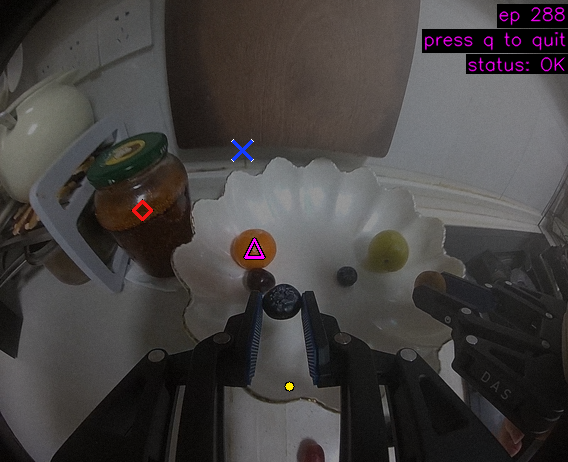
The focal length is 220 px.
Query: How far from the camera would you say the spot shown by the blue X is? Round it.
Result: It's roughly 0.28 m from the lens.
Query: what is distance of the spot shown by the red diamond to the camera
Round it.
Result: About 0.15 m.
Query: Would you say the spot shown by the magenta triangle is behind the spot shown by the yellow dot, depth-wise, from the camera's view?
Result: Yes
